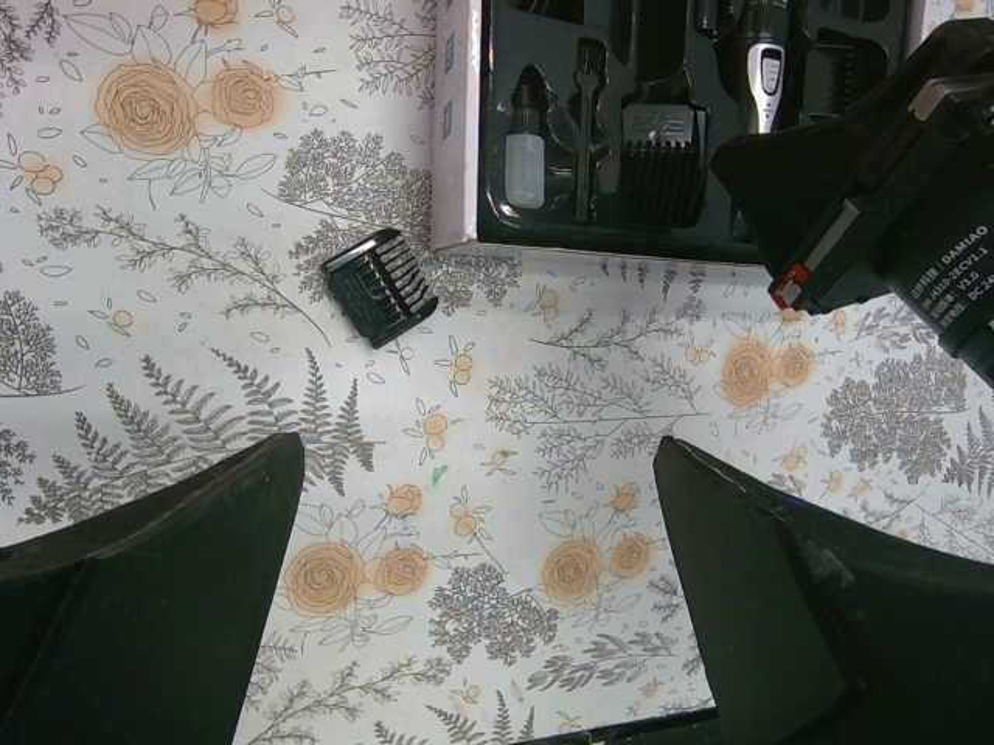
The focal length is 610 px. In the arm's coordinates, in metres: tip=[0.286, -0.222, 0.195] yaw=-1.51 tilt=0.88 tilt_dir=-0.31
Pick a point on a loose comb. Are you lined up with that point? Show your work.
Loose comb: at (382, 284)
Spot straight below the gripper: (347, 389)
Error right in the picture ≈ 0.015 m
Error up in the picture ≈ 0.053 m
Picture right, in the arm's axes = (cos(yaw), sin(yaw)) = (cos(-1.51), sin(-1.51)) = (0.061, -0.998)
Picture up, in the arm's axes = (-sin(yaw), cos(yaw)) = (0.998, 0.061)
Move = error right * picture right + error up * picture up = 0.015 * (0.061, -0.998) + 0.053 * (0.998, 0.061) = (0.054, -0.012) m
Target = tip + move = (0.286, -0.222) + (0.054, -0.012) = (0.340, -0.234) m
Distance to move = sqrt(0.054^2 + (-0.012)^2) = 0.055 m
Lined up (within 0.02 m)? 0.055 >= 0.02, so no
